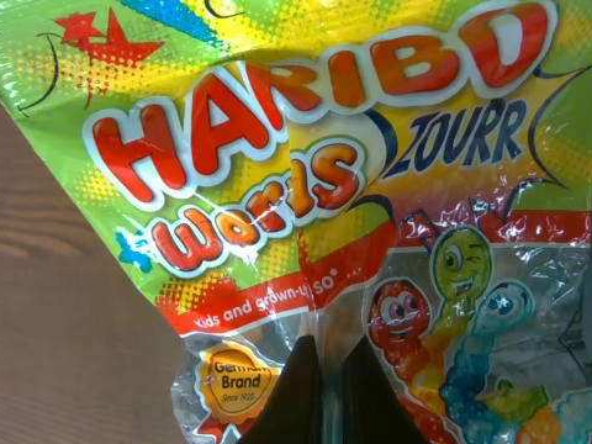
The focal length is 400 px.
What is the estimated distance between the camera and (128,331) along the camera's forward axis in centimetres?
29.7

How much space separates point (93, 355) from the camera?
0.314 m

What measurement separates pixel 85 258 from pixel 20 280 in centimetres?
8.1

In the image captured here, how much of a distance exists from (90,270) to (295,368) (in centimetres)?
27.6

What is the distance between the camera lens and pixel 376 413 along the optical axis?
60 mm

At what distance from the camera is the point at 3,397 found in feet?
1.200

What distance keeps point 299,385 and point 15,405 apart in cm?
39.5

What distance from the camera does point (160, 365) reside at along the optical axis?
286mm

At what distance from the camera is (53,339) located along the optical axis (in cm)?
33.2

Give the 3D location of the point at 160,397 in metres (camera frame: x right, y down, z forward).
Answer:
(-0.094, 0.124, 0.288)

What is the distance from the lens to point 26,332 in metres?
0.346

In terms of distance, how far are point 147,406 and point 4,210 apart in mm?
202

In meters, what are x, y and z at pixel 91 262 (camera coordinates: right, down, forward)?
(-0.151, 0.030, 0.308)

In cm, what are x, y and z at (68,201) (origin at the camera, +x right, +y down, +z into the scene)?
(-17.1, -1.5, 31.4)

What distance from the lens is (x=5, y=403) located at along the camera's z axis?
36.5 centimetres

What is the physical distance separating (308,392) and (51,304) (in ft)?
1.079

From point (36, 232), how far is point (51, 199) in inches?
1.30

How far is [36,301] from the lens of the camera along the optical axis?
33.8cm
